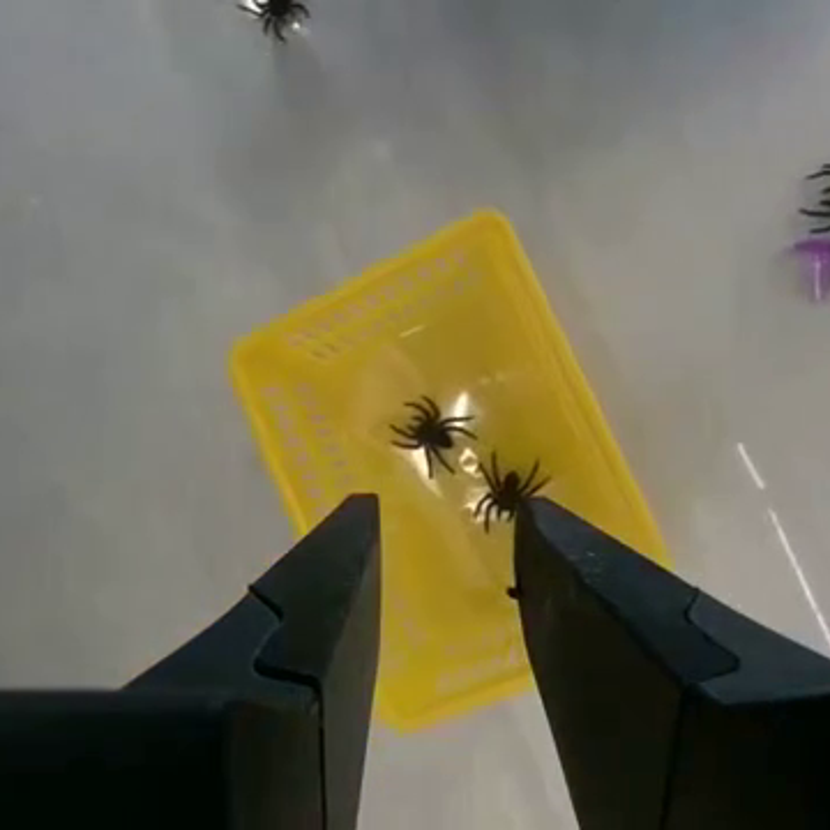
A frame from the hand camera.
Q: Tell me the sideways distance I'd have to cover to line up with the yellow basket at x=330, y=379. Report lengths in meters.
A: Approximately 0.038 m left.
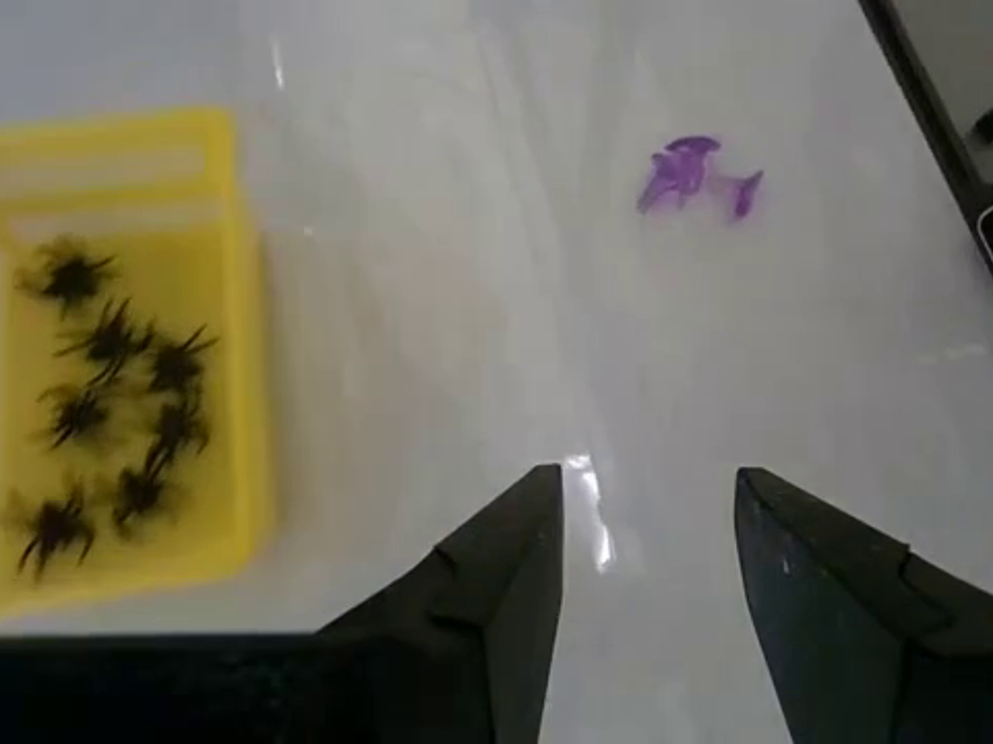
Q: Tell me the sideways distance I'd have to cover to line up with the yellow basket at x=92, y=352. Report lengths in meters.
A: Approximately 0.195 m left.
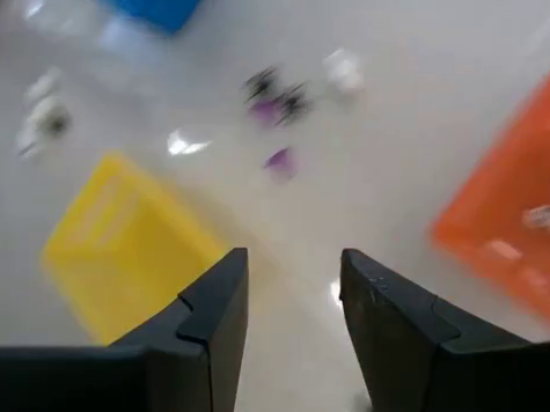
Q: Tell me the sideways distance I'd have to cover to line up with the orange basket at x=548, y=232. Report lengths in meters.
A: Approximately 0.157 m right.
